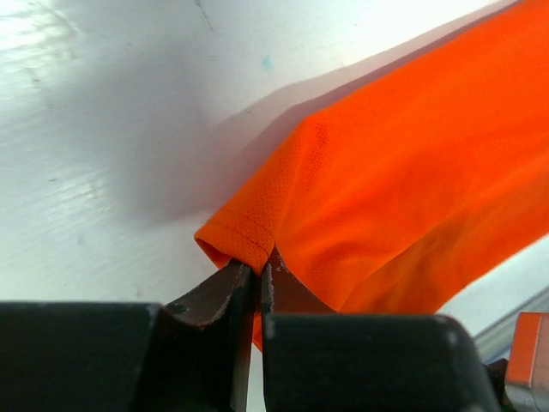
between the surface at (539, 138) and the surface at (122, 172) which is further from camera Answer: The surface at (539, 138) is deeper.
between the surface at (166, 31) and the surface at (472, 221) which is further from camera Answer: The surface at (472, 221) is deeper.
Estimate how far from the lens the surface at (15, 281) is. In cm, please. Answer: It's roughly 14.5cm from the lens.
